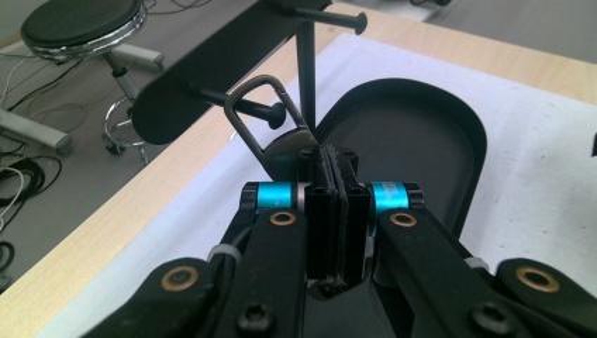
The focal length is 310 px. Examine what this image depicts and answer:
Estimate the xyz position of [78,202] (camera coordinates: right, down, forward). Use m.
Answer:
(-0.769, 0.115, 1.057)

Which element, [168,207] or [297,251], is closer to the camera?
[297,251]

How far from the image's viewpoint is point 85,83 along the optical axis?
56.74 inches

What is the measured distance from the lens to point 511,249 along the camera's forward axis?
254 millimetres

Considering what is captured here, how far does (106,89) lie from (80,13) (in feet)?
2.259

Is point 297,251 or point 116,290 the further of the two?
point 116,290

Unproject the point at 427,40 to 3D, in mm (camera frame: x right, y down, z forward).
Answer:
(196, -196, 463)

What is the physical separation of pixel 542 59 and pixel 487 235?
12.37 inches

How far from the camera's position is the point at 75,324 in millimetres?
239

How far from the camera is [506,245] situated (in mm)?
257

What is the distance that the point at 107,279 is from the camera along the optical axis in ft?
0.847

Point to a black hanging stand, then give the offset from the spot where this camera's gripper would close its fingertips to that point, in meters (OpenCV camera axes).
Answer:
(211,66), offset (-0.042, -0.046, 0.000)

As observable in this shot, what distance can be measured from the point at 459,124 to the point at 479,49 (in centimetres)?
19.4

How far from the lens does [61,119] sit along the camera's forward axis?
130.8 cm

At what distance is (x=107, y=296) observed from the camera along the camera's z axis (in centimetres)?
25.0

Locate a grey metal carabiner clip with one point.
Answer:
[265, 117]

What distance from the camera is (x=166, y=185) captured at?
1.080ft

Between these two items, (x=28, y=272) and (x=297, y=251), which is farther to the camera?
(x=28, y=272)
